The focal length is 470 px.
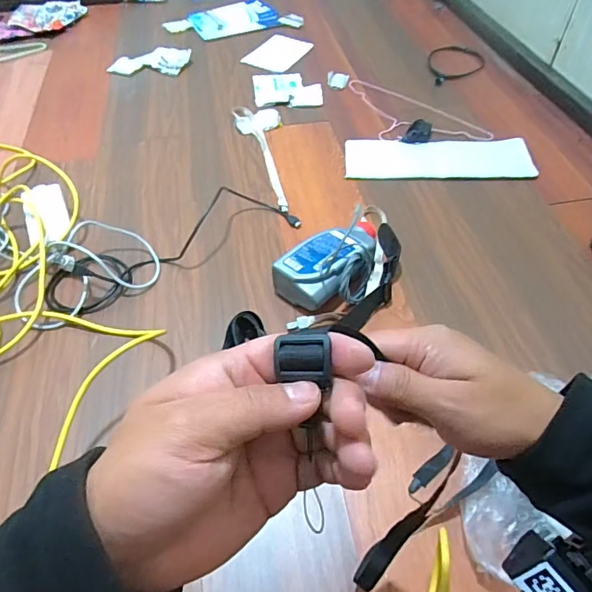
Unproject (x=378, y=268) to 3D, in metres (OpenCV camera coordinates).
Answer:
(0.144, -0.047, 0.821)

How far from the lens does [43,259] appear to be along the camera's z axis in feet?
2.658

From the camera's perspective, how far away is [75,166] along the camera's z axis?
1.050 m

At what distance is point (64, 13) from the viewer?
1.564 meters

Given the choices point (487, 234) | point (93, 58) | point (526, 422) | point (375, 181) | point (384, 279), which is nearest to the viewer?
point (526, 422)

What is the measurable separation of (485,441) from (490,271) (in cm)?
68.0

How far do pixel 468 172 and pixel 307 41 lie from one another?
74.1 cm

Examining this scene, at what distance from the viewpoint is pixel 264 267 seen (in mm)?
876

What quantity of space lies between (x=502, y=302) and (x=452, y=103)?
2.300ft

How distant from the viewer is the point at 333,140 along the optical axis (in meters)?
1.149

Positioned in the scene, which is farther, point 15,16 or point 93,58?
point 15,16

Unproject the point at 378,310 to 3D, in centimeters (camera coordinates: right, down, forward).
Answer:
(14.3, 2.5, 81.4)

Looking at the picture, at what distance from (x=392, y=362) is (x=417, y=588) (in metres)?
0.436

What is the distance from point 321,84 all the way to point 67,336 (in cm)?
92.4

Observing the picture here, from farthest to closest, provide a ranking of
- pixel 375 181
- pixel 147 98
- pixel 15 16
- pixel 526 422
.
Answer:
pixel 15 16 > pixel 147 98 > pixel 375 181 > pixel 526 422

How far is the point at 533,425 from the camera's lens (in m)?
0.238

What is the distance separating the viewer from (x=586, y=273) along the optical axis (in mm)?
859

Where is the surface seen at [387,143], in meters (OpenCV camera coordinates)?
(0.217, -0.362, 1.117)

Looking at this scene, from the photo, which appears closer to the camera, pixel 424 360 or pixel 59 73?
pixel 424 360

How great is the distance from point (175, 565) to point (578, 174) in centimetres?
120.4

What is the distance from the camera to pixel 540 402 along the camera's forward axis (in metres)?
0.243

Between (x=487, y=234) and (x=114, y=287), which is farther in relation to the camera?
(x=487, y=234)

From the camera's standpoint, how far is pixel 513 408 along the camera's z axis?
24.0 cm
